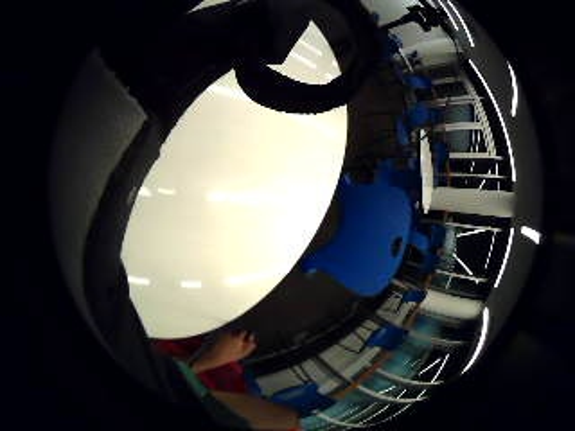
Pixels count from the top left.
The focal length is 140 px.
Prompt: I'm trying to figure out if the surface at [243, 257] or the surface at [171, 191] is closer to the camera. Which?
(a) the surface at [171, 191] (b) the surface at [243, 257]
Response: (a)

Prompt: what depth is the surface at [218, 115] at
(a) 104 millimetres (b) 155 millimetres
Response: (b)

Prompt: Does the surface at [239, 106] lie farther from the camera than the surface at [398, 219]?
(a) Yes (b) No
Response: (b)

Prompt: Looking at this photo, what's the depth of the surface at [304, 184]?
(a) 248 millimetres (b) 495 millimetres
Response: (a)

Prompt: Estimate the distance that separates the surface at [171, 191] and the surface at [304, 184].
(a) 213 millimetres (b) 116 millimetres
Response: (a)

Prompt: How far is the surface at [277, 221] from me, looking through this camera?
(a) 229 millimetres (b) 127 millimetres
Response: (a)

